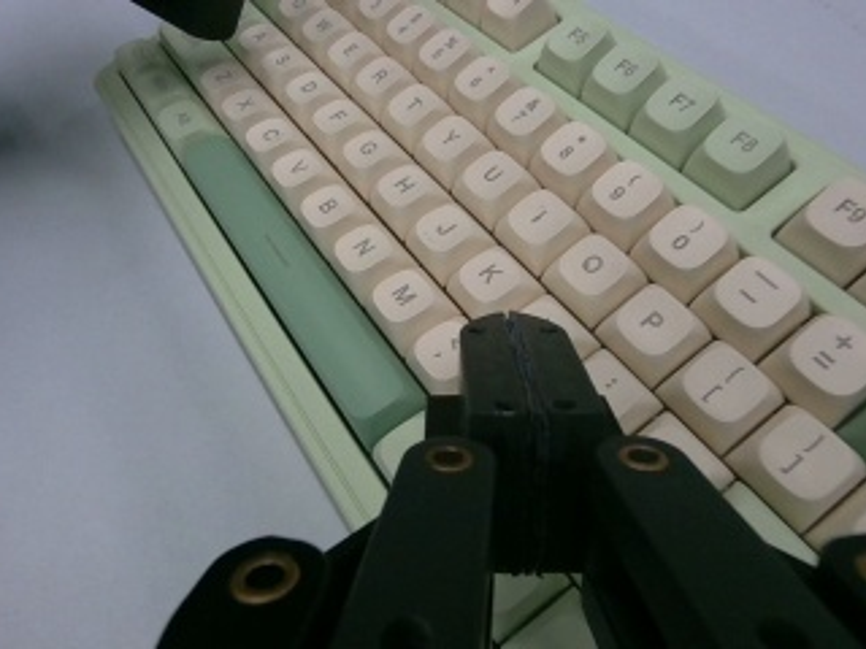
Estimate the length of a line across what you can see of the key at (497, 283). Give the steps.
Real size: about 1.7 cm
Opposite edges: (465, 311), (519, 265)
Size in pixels = sqrt((519 - 465)^2 + (311 - 265)^2) = 71 px
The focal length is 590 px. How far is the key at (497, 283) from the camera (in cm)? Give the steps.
Depth = focal length * real size / size in pixels = 590 * 1.7 / 71 = 14.1 cm
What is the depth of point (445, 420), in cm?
8.9
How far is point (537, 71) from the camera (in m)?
0.174
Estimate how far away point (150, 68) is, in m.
0.209
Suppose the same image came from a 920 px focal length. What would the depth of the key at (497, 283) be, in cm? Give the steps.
Depth = focal length * real size / size in pixels = 920 * 1.7 / 71 = 22.0 cm
